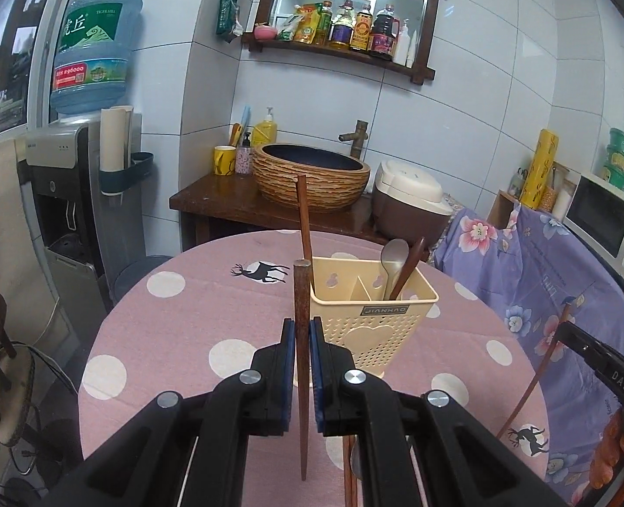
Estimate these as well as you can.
**Which of these is closer to the viewer: point (x=265, y=240) or point (x=275, y=97)?
1: point (x=265, y=240)
2: point (x=275, y=97)**
1

**Identify whichever of the cream utensil holder near (x=371, y=313) and the rice cooker near (x=411, y=200) lies farther from the camera.
1: the cream utensil holder
2: the rice cooker**
2

**Guess how far the brown wooden chopstick near (x=301, y=287) is from the lens.
1: 5.8 cm
2: 10.8 cm**
2

**I want to know how far the cream utensil holder near (x=371, y=313) is from the wooden spoon near (x=409, y=265).
1: 4.9 cm
2: 8.7 cm**
2

